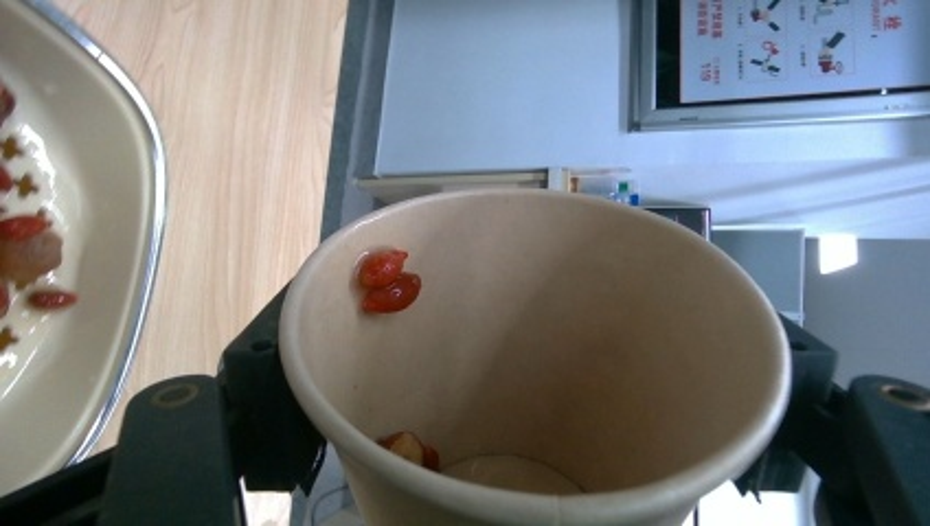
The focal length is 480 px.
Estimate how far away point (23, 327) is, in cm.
14.5
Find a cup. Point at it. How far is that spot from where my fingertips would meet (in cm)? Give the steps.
Where the fingertips would meet: at (501, 290), depth ~ 11.2 cm
Cup: at (580, 360), depth ~ 12.2 cm
Forward = object depth - fingertip depth = 12.2 - 11.2 = 1.0 cm
Right of the fingertips ~ 2.1 cm
Down from the fingertips ~ 1.9 cm
Total distance = sqrt(forward**2 + right**2 + down**2) = sqrt(1.0**2 + 2.1**2 + 1.9**2) = 3.0 cm
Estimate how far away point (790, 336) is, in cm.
7.4
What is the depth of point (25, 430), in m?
0.14
